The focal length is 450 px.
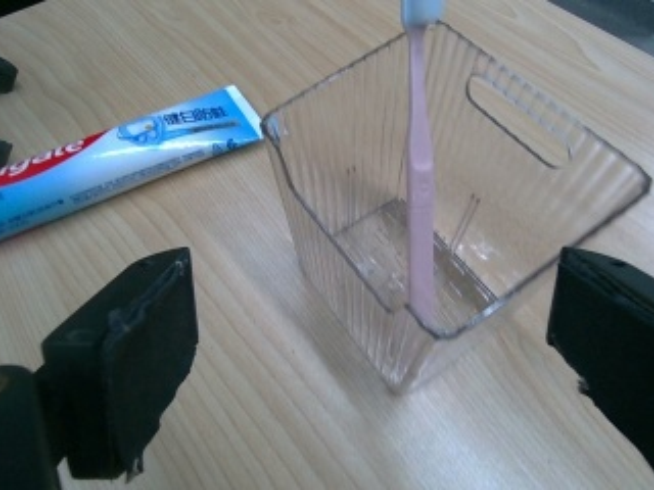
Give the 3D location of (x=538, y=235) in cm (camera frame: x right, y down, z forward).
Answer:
(10.1, -0.4, 21.0)

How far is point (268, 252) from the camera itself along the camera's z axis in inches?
10.47

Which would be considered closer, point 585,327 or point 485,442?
point 585,327

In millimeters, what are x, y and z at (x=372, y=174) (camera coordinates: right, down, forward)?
(26, -40, 252)

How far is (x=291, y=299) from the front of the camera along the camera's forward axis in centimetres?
24.9

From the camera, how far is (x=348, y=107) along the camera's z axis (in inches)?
7.93

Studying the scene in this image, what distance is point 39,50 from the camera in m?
0.376

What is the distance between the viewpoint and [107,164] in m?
0.272

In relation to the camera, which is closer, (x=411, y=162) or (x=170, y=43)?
(x=411, y=162)

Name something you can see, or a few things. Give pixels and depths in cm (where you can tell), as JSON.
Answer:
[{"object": "clear bin", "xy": [556, 154]}, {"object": "pink toothbrush", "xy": [419, 174], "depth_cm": 19.3}]

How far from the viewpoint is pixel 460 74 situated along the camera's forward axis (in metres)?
0.190

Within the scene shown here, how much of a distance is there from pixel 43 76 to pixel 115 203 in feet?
0.520

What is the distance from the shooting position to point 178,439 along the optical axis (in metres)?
0.214

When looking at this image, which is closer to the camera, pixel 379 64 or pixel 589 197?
pixel 589 197

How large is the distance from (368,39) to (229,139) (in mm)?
159

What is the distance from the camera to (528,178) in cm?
19.3

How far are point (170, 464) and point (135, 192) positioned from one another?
169 mm

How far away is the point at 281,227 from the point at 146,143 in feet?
0.330
